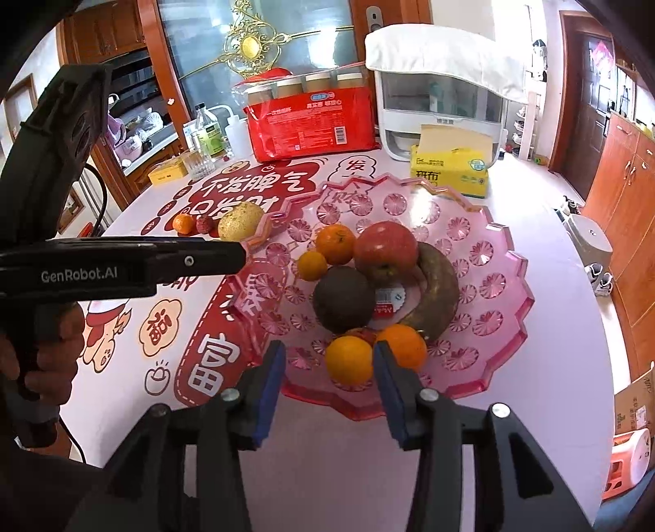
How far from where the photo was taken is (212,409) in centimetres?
6.8

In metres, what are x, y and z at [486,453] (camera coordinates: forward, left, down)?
(0.053, -0.050, 0.054)

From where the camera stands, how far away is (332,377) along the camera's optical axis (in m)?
0.159

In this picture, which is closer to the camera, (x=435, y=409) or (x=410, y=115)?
(x=435, y=409)

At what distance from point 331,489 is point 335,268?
198mm

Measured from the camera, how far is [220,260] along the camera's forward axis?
0.412 feet

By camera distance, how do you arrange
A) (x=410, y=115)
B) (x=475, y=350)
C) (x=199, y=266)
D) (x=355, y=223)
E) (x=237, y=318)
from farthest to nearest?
(x=410, y=115) > (x=355, y=223) > (x=237, y=318) > (x=475, y=350) > (x=199, y=266)

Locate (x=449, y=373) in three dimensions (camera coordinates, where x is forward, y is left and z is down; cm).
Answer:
(15.2, -8.4, 6.4)

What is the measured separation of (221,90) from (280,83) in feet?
1.080

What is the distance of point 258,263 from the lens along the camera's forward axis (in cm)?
24.1

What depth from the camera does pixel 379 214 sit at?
299 mm

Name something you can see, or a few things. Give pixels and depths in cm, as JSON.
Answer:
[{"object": "dark avocado", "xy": [344, 299], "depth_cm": 20.4}, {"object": "pink fruit plate", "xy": [483, 327], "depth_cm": 17.5}, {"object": "red apple", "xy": [385, 250], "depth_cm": 22.5}, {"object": "browned banana", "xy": [438, 295], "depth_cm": 20.2}]

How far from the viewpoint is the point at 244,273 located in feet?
0.730

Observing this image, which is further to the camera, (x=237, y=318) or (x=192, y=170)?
(x=192, y=170)

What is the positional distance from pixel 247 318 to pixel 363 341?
0.303ft

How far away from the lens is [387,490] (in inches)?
5.65

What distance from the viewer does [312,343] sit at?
0.203m

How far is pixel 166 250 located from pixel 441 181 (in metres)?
0.393
